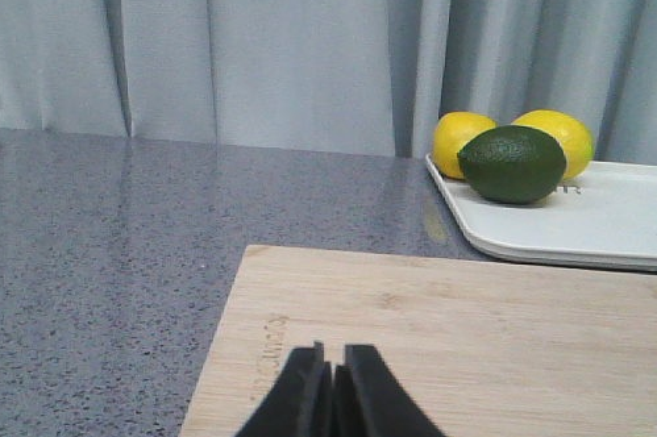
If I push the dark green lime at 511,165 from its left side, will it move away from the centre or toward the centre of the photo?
away from the centre

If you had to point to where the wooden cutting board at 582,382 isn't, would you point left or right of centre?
left

